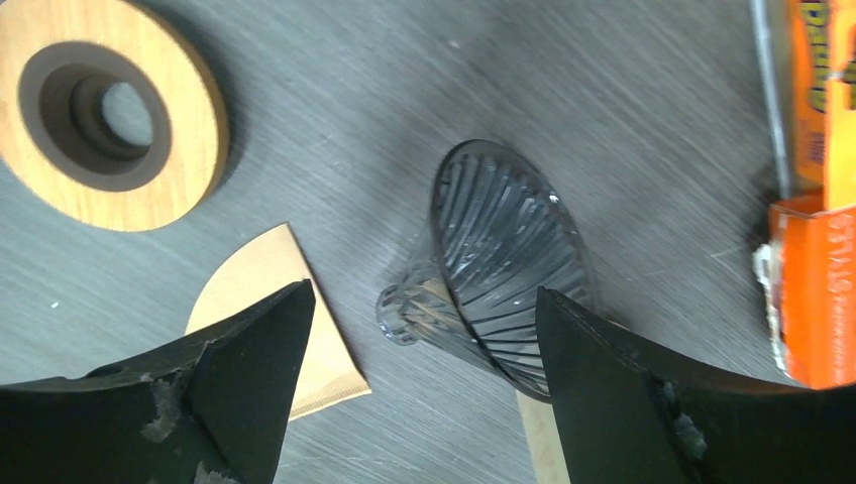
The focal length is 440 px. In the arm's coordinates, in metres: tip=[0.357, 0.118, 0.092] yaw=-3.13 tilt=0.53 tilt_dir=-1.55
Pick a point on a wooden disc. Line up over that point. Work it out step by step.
Wooden disc: pixel (81, 45)
Where the gripper would land: (425, 222)
Error right in the picture ~ -0.136 m
Error up in the picture ~ 0.082 m
Picture right, in the arm's axes = (cos(yaw), sin(yaw)) = (cos(-3.13), sin(-3.13)) = (-1.000, -0.012)
Picture up, in the arm's axes = (-sin(yaw), cos(yaw)) = (0.012, -1.000)
Move = error right * picture right + error up * picture up = -0.136 * (-1.000, -0.012) + 0.082 * (0.012, -1.000) = (0.137, -0.080) m
Target = tip + move = (0.357, 0.118) + (0.137, -0.080) = (0.494, 0.038) m
Length of the move = sqrt(0.137**2 + (-0.080)**2) = 0.159 m
Already lined up (within 0.02 m)? 0.159 >= 0.02, so no
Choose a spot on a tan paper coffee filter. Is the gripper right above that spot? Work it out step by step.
Tan paper coffee filter: pixel (265, 266)
Where the gripper would land: (425, 222)
Error right in the picture ~ -0.085 m
Error up in the picture ~ -0.025 m
Picture right, in the arm's axes = (cos(yaw), sin(yaw)) = (cos(-3.13), sin(-3.13)) = (-1.000, -0.012)
Picture up, in the arm's axes = (-sin(yaw), cos(yaw)) = (0.012, -1.000)
Move = error right * picture right + error up * picture up = -0.085 * (-1.000, -0.012) + (-0.025) * (0.012, -1.000) = (0.085, 0.026) m
Target = tip + move = (0.357, 0.118) + (0.085, 0.026) = (0.442, 0.144) m
Length of the move = sqrt(0.085**2 + 0.026**2) = 0.089 m
Lined up (within 0.02 m)? 0.089 >= 0.02, so no
